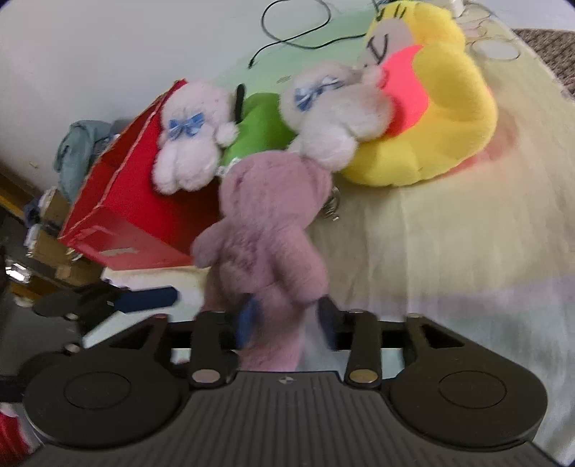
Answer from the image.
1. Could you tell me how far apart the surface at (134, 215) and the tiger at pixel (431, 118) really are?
0.255 metres
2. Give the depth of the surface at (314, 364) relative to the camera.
0.165 metres
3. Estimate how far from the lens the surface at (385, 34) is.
0.165 metres
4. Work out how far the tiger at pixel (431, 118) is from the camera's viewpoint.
0.141 metres
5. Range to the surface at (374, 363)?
0.062 metres
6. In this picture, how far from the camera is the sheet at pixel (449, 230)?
0.157 metres
